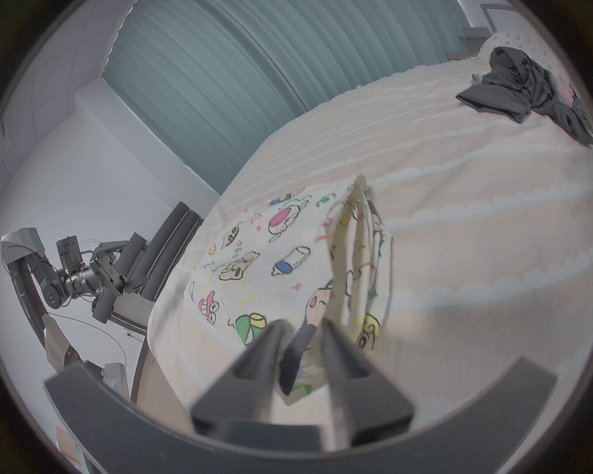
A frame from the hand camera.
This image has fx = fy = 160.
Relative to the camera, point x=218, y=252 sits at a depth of 0.222 m.
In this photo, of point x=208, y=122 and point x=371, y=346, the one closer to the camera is point x=371, y=346.
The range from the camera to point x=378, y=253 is 0.126 m.
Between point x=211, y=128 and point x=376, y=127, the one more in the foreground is point x=376, y=127.
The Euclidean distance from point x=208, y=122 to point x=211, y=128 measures 0.080 m.
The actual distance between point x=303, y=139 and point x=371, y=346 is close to 0.592 m.
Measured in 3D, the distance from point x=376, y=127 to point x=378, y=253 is 0.309 m.
